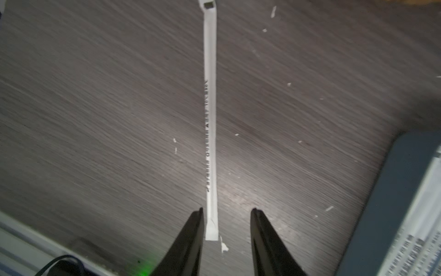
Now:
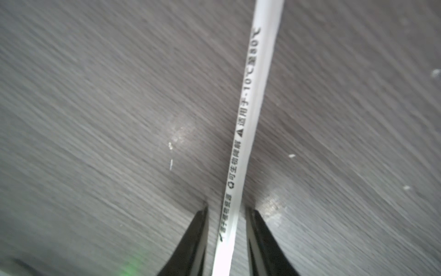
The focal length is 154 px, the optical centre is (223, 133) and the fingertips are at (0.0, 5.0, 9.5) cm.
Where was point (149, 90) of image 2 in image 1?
[162, 113]
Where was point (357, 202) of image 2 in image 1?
[278, 155]
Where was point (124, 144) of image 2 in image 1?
[150, 143]
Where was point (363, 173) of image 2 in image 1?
[275, 138]
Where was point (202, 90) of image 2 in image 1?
[187, 109]
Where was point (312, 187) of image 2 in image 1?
[252, 150]
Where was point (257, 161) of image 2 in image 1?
[220, 141]
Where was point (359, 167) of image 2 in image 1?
[272, 134]
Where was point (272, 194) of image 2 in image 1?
[233, 159]
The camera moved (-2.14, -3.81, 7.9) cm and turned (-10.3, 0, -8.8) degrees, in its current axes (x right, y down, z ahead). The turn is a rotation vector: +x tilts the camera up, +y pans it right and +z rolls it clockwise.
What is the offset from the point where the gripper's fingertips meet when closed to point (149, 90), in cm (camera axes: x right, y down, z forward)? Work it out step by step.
Match in image 1: (162, 113)
Lens distortion: small
With the camera's turn undone = (162, 113) rotated by (10.3, 0, 8.8) degrees = (165, 74)
Parallax in x = 165 - 149 = 16 px
Pixels from centre = 165 - 223 = -58 px
Depth = (focal length * move right - pixels from centre * move ahead) / parallax = (154 * (-2.14) - (-58) * 7.9) / 16 = (-329.56 - (-458.2)) / 16 = 128.64 / 16 = 8.0 cm
Right of the camera = (x - centre x) * depth / focal length = (149 - 223) * 8.0 / 154 = -3.8 cm
Down from the camera = (y - centre y) * depth / focal length = (90 - 133) * 8.0 / 154 = -2.2 cm
Offset = (right, down, depth) - fingertips = (-3.8, -2.2, 8.0) - (0.0, 5.0, 9.5) = (-3.8, -7.2, -1.5) cm
Between the fingers? no
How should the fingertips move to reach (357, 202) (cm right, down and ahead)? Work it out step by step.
Match in image 1: (278, 155)
Lens distortion: small
With the camera's turn undone = (278, 155) rotated by (10.3, 0, 8.8) degrees = (275, 135)
Parallax in x = 275 - 357 = -82 px
Pixels from centre = 275 - 223 = 52 px
Depth = (focal length * move right - pixels from centre * move ahead) / parallax = (154 * (-2.14) - 52 * 7.9) / (-82) = (-329.56 - 410.8) / (-82) = -740.36 / (-82) = 9.0 cm
Right of the camera ~ 7.9 cm
Down from the camera ~ 3.8 cm
Offset = (right, down, depth) - fingertips = (7.9, 3.8, 9.0) - (0.0, 5.0, 9.5) = (7.9, -1.2, -0.5) cm
Between the fingers? no
